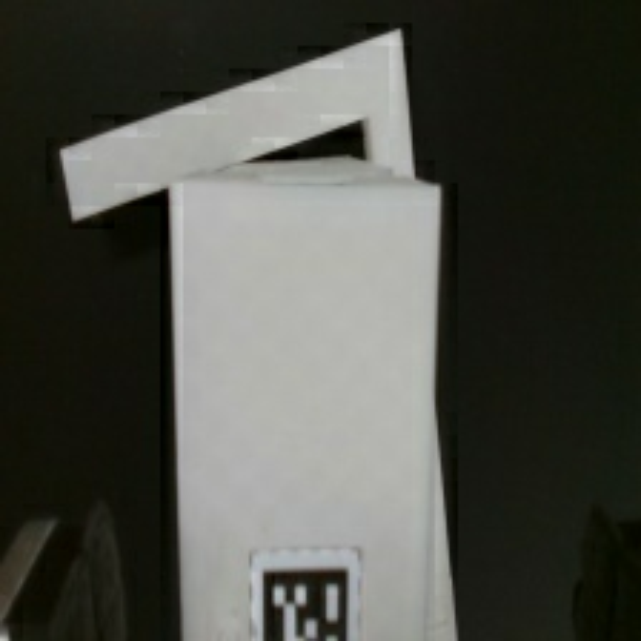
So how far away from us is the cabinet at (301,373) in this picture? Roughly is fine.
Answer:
I'd estimate 9 centimetres.
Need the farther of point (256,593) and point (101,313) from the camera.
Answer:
point (101,313)
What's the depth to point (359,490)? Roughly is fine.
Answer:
The camera is 10 centimetres from point (359,490).
